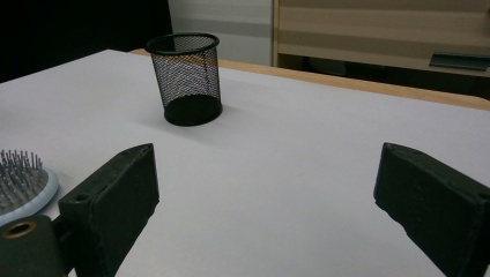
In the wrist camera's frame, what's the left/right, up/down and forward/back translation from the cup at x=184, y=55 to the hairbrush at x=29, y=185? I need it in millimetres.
Left by 122 millimeters, down by 132 millimeters and back by 58 millimeters.
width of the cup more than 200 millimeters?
No.
